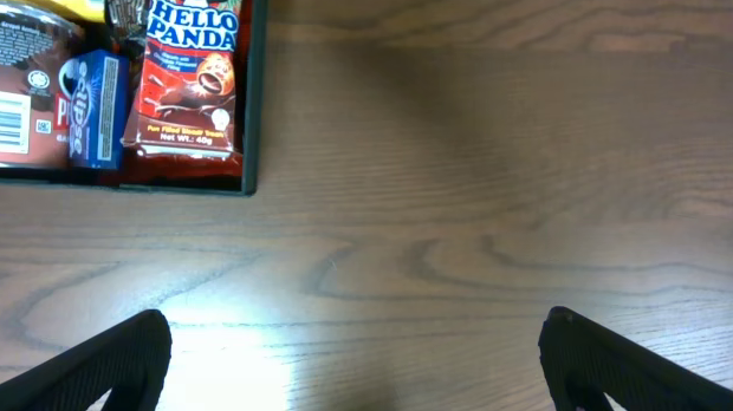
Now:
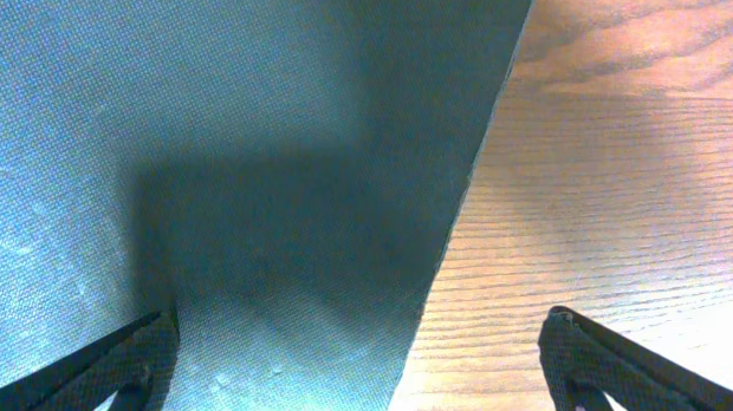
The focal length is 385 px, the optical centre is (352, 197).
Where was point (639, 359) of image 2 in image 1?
on the gripper
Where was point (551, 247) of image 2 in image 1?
[389, 137]
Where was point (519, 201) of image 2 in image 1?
[367, 109]
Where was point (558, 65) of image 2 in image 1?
[386, 30]
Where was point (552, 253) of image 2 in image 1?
[390, 140]
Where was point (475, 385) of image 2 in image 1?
[348, 220]
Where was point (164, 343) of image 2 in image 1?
on the gripper
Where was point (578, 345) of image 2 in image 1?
on the gripper
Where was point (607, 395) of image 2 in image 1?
on the gripper
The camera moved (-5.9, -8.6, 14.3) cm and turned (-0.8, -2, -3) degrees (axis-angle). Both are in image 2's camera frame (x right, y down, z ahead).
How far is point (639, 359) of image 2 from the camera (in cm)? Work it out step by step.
Same point in image 1: it moves with the camera, so can't triangulate
Estimated depth ~ 6.6 cm
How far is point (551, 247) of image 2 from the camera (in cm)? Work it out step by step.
Same point in image 1: (389, 137)
Lens distortion: small
With the camera's turn undone = (389, 137) rotated by (0.8, 2, 3) degrees = (406, 134)
Shift in x = 406 - 551 = -145 px
Pixels from centre = 406 - 352 = 54 px
Depth = (focal length * move right - pixels from centre * move ahead) / shift = (385 * (-5.9) - 54 * 14.3) / (-145) = (-2271.5 - 772.2) / (-145) = -3043.7 / (-145) = 21.0 cm
